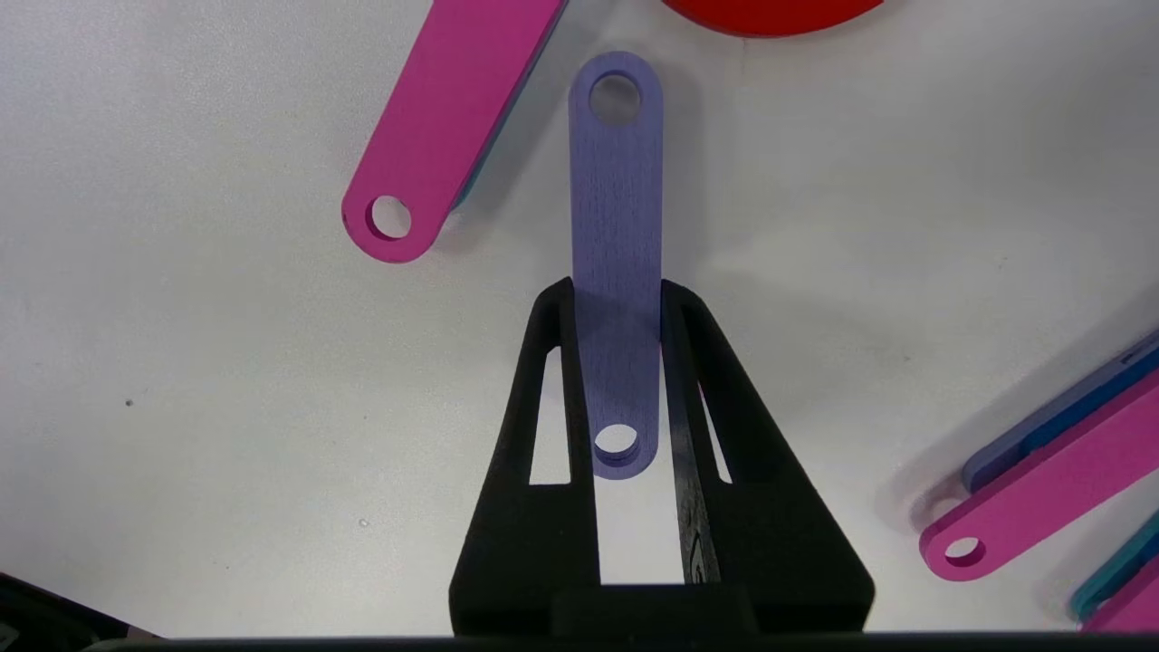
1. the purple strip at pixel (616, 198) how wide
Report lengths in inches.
0.7 in
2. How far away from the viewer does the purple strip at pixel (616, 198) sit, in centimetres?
11.1 cm
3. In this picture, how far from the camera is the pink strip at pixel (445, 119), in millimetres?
113 mm
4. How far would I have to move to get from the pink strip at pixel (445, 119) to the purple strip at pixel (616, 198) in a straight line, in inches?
1.4 in
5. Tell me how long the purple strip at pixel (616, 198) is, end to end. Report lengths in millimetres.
88 mm
